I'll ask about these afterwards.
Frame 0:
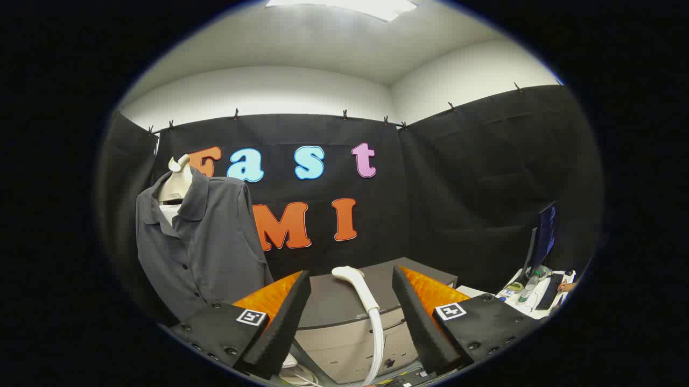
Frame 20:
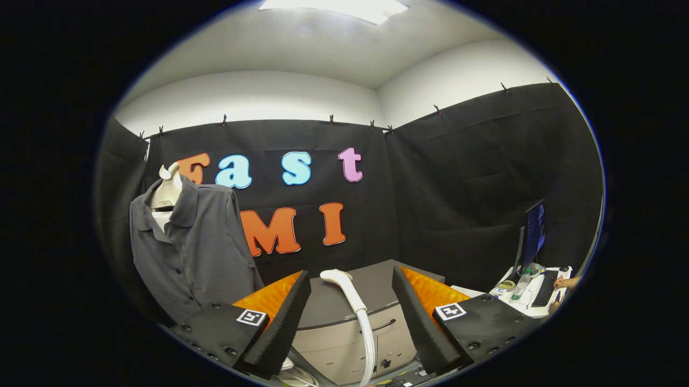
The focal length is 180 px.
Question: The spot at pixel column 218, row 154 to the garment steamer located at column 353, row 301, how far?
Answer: About 123.3cm.

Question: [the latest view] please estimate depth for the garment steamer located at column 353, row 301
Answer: About 41.1cm.

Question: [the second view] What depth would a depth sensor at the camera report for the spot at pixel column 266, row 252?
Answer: About 98.5cm.

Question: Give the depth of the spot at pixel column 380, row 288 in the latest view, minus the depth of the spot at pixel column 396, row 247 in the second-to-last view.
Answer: -88.0cm.

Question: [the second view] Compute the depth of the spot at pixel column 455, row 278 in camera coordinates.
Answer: About 100.2cm.

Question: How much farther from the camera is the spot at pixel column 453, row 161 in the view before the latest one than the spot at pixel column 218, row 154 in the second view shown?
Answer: 22.1cm.

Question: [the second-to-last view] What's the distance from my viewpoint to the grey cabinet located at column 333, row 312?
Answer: About 36.8cm.

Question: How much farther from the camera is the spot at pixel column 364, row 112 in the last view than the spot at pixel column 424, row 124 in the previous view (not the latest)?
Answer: 44.3cm.

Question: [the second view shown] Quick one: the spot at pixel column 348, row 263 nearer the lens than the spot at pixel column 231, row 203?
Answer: No.

